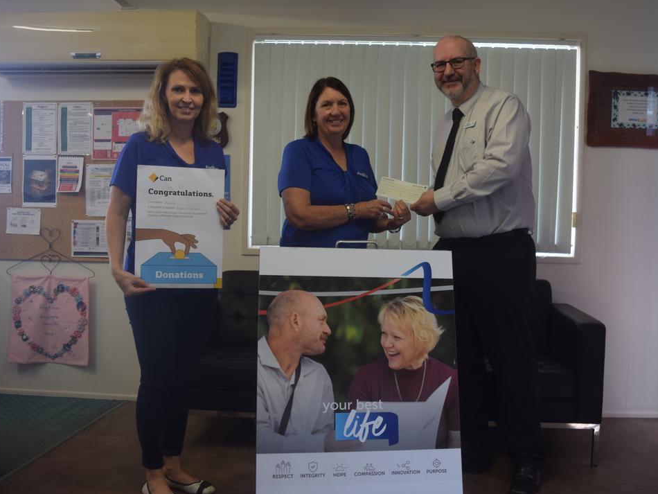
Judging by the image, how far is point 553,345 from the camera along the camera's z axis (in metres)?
2.99

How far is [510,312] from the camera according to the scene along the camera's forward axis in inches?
85.7

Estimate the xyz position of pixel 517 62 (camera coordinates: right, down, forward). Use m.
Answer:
(1.11, -1.09, 3.33)

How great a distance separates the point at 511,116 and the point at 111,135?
7.88 feet

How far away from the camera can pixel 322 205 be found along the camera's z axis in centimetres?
201

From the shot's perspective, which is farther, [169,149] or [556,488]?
[556,488]

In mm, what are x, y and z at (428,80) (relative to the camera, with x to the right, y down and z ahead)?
(593, -992, 3366)

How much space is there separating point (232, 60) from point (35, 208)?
1.51 metres

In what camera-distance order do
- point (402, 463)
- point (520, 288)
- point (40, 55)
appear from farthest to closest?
point (40, 55) > point (520, 288) > point (402, 463)

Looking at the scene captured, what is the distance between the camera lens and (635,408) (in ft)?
10.8

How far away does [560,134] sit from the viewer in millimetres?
3327

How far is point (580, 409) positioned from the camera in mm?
2583

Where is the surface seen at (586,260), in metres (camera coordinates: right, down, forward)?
(1.53, 0.08, 3.34)

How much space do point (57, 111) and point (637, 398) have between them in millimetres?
3899

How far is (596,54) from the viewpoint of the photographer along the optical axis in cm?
331

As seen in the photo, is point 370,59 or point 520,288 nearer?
point 520,288

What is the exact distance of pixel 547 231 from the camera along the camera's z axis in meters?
3.33

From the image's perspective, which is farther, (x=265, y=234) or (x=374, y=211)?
(x=265, y=234)

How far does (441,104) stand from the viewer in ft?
11.1

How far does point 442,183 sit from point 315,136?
59cm

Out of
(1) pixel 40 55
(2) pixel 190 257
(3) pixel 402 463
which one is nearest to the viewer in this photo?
(3) pixel 402 463

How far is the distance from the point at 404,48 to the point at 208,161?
1.87m

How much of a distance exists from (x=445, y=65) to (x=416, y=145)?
1.15m
